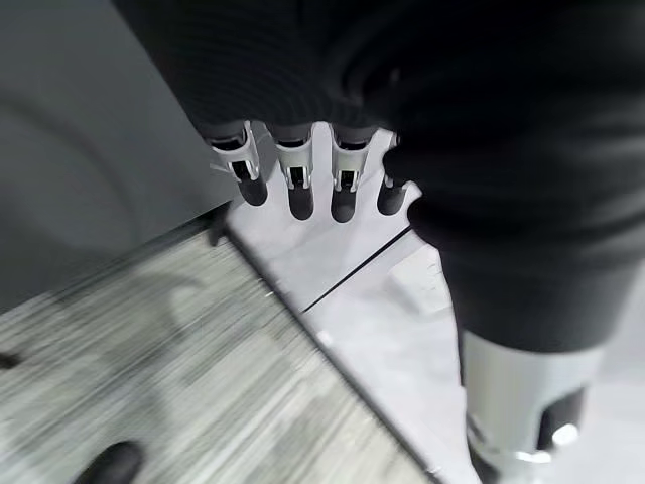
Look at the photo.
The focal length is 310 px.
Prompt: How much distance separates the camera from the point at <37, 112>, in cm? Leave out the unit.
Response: 15

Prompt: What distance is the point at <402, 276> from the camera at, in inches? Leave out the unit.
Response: 19

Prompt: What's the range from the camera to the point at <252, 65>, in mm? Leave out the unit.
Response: 64

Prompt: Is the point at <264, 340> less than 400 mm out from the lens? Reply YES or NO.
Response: NO

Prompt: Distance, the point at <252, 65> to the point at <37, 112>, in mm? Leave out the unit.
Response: 156

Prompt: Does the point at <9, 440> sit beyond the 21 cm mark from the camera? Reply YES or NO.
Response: YES

